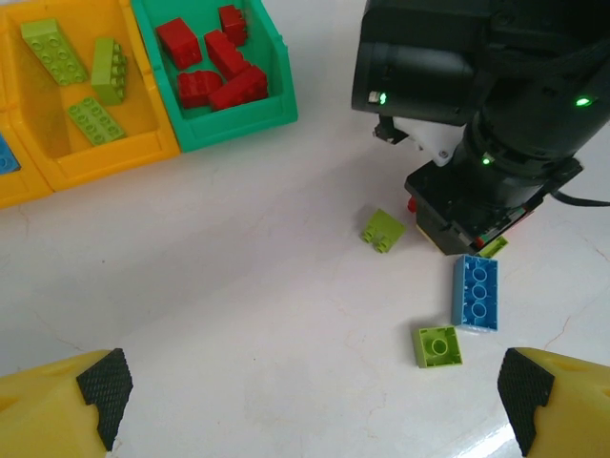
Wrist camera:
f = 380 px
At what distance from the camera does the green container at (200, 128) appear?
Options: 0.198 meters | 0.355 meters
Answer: 0.355 meters
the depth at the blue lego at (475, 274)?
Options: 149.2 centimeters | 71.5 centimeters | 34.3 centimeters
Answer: 34.3 centimeters
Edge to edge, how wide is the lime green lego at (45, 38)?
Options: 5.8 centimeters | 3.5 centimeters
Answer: 3.5 centimeters
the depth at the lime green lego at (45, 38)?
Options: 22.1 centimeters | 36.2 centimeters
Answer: 36.2 centimeters
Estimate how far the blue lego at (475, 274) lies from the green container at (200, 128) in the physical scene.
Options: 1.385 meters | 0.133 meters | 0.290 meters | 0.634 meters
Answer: 0.290 meters
